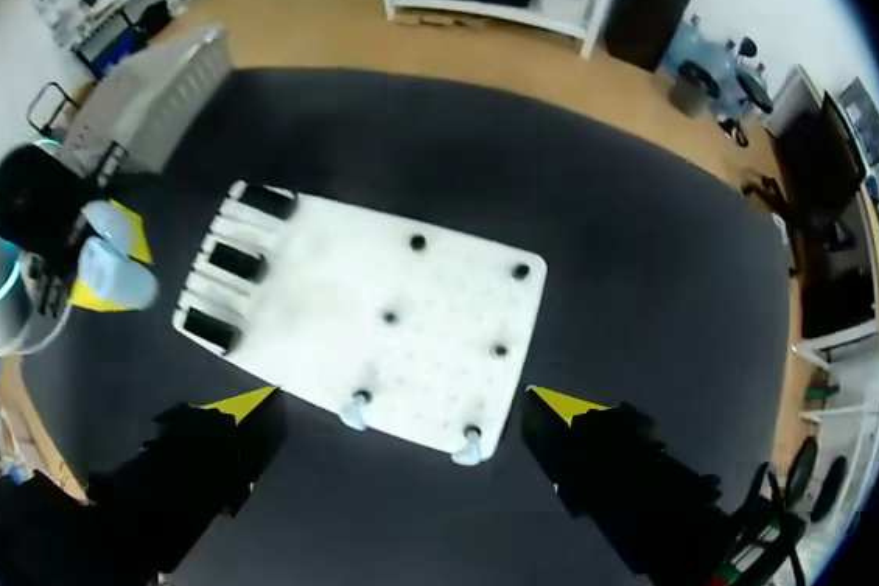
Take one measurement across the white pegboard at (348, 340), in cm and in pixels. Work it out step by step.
Actual size ≈ 15.8 cm
Edge pixels: (328, 409), (386, 215)
Size in the image = √((386 − 328)² + (409 − 215)²) = 202 px
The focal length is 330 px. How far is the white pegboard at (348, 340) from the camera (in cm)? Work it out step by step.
Distance = focal length × actual size ÷ size in the image = 330 × 15.8 ÷ 202 = 25.8 cm
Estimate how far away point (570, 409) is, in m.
0.083
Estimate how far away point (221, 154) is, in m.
0.313
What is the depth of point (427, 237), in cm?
25.7
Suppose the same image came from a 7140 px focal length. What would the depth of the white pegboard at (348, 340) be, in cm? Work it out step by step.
Distance = focal length × actual size ÷ size in the image = 7140 × 15.8 ÷ 202 = 558.5 cm
